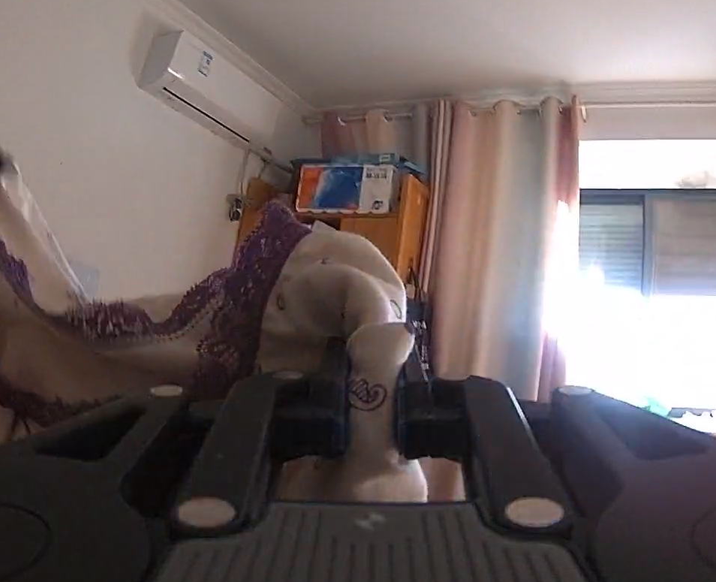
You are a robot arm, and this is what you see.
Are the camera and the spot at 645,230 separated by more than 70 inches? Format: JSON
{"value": true}
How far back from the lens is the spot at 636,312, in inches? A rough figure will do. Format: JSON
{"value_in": 119}
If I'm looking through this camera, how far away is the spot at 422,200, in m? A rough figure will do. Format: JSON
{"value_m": 2.80}
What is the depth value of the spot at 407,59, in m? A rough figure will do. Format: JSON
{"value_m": 2.69}
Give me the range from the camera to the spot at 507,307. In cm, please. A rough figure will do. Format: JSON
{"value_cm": 261}
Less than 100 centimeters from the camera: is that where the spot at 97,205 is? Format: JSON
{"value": false}
